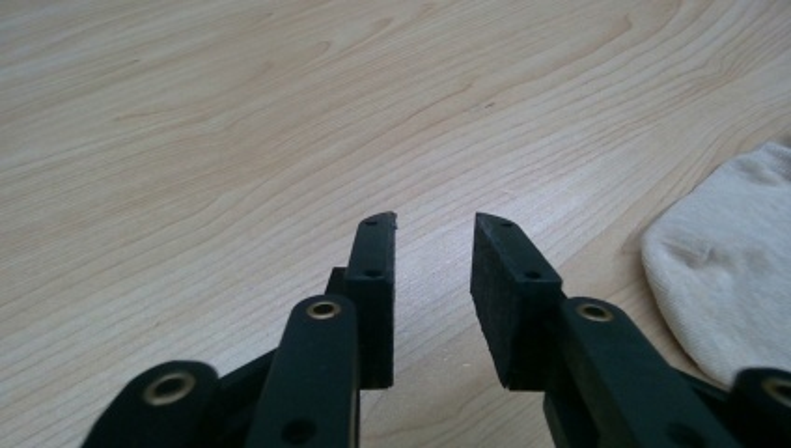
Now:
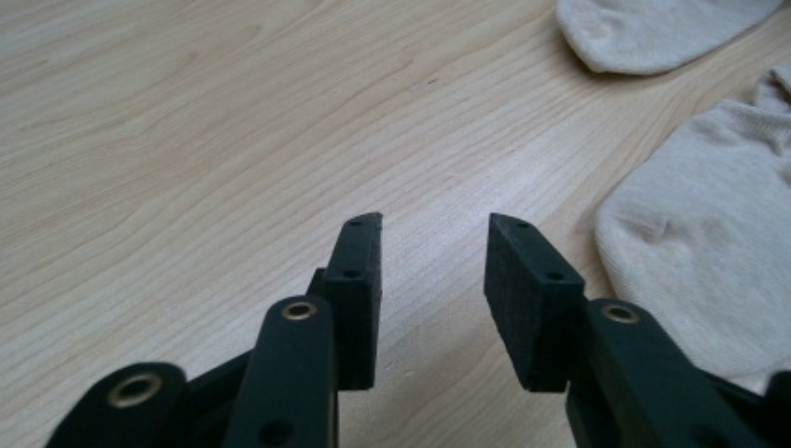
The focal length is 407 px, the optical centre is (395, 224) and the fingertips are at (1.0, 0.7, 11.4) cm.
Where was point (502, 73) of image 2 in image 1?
[555, 102]
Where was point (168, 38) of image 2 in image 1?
[247, 47]
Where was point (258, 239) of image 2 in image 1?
[328, 234]
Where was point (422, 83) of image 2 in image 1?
[480, 105]
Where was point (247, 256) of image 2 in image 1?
[317, 248]
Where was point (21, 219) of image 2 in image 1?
[116, 198]
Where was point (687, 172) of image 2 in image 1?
[730, 206]
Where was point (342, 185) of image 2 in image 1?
[405, 192]
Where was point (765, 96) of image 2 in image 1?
out of view
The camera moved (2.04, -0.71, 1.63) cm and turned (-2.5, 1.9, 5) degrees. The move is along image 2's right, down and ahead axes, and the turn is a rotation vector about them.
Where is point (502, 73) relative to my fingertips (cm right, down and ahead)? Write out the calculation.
Same point in image 1: (555, 102)
Lens distortion: small
Without the rotation = (555, 102) rotated by (2.5, -1.9, -5) degrees = (530, 71)
Disparity in x = 530 − 502 = 28 px
Pixels from centre = 530 − 395 = 135 px
Depth = (focal length × move right − pixels from centre × move ahead) / disparity = (407 × 2.04 − 135 × 1.63) / 28 = (830.28 − 220.05) / 28 = 610.23 / 28 = 21.8 cm
Right of the camera = (x − centre x) × depth / focal length = (502 − 395) × 21.8 / 407 = 5.7 cm
Down from the camera = (y − centre y) × depth / focal length = (73 − 224) × 21.8 / 407 = -8.1 cm
Offset = (right, down, depth) − fingertips = (5.7, -8.1, 21.8) − (1.0, 0.7, 11.4) = (4.7, -8.8, 10.4) cm
Would closing now pinch that exact spot? no
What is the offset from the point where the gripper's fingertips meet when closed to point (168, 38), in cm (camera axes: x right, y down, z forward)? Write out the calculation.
Same point in image 1: (247, 47)
Lens distortion: small
Without the rotation = (247, 47) rotated by (2.5, -1.9, -5) degrees = (212, 38)
Disparity in x = 212 − 168 = 44 px
Pixels from centre = 212 − 395 = -183 px
Depth = (focal length × move right − pixels from centre × move ahead) / disparity = (407 × 2.04 − (-183) × 1.63) / 44 = (830.28 − (-298.29)) / 44 = 1128.57 / 44 = 25.6 cm
Right of the camera ≈ -14.4 cm
Down from the camera ≈ -11.9 cm
Offset = (right, down, depth) − fingertips = (-14.4, -11.9, 25.6) − (1.0, 0.7, 11.4) = (-15.4, -12.6, 14.2) cm
Would closing now pinch that exact spot? no
